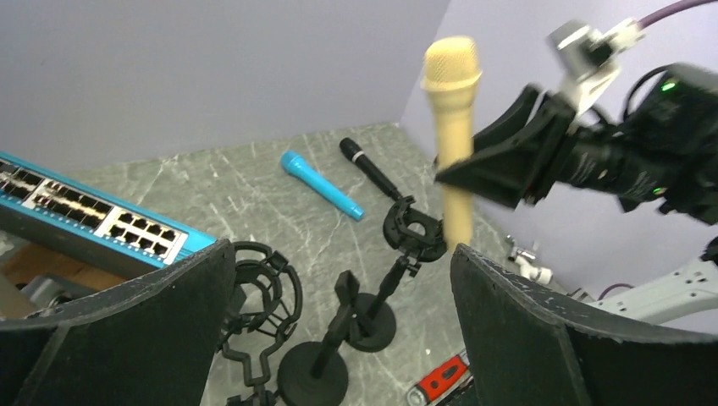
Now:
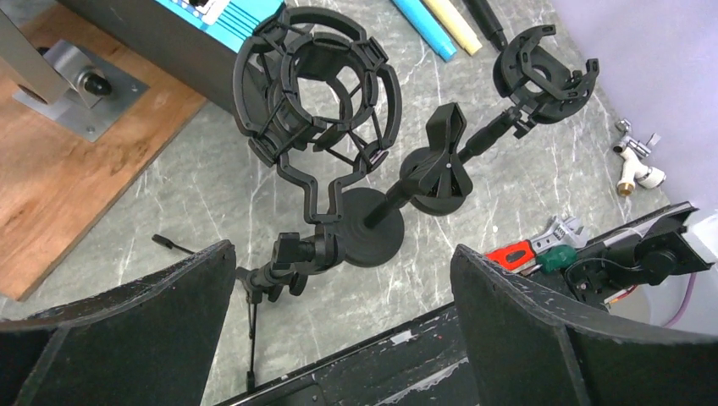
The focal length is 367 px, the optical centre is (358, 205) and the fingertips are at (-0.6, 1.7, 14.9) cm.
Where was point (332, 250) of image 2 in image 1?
[265, 403]
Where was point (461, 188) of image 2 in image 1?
[367, 331]
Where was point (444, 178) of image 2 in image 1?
[353, 326]
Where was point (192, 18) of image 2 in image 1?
[155, 261]
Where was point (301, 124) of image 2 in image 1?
[234, 319]
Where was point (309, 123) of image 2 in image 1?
[239, 319]
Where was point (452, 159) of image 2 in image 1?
[356, 310]
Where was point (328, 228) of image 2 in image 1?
[262, 386]
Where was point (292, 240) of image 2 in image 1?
[236, 402]
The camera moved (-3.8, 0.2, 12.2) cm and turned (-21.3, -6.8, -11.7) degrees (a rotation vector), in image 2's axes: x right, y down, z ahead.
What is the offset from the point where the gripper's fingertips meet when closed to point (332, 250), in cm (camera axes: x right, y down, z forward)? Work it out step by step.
In image 1: (265, 403)
Lens distortion: small
Without the rotation = (265, 403) rotated by (21.3, 6.8, 11.7) degrees = (297, 233)
Parallax in x = 297 - 332 = -35 px
Pixels from centre = 297 - 358 = -61 px
Depth = (focal length * move right - pixels from centre * move ahead) / parallax = (367 * (-3.8) - (-61) * 12.2) / (-35) = (-1394.6 - (-744.2)) / (-35) = -650.4 / (-35) = 18.6 cm
Right of the camera = (x - centre x) * depth / focal length = (332 - 358) * 18.6 / 367 = -1.3 cm
Down from the camera = (y - centre y) * depth / focal length = (250 - 205) * 18.6 / 367 = 2.3 cm
Offset = (right, down, depth) - fingertips = (-1.3, 2.3, 18.6) - (-0.6, 1.7, 14.9) = (-0.7, 0.6, 3.7) cm
Between the fingers? no
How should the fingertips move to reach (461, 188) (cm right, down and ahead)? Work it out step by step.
In image 1: (367, 331)
Lens distortion: small
Without the rotation = (367, 331) rotated by (21.3, 6.8, 11.7) degrees = (398, 195)
Parallax in x = 398 - 461 = -63 px
Pixels from centre = 398 - 358 = 40 px
Depth = (focal length * move right - pixels from centre * move ahead) / parallax = (367 * (-3.8) - 40 * 12.2) / (-63) = (-1394.6 - 488) / (-63) = -1882.6 / (-63) = 29.9 cm
Right of the camera = (x - centre x) * depth / focal length = (461 - 358) * 29.9 / 367 = 8.4 cm
Down from the camera = (y - centre y) * depth / focal length = (188 - 205) * 29.9 / 367 = -1.4 cm
Offset = (right, down, depth) - fingertips = (8.4, -1.4, 29.9) - (-0.6, 1.7, 14.9) = (9.0, -3.1, 15.0) cm
Between the fingers? no
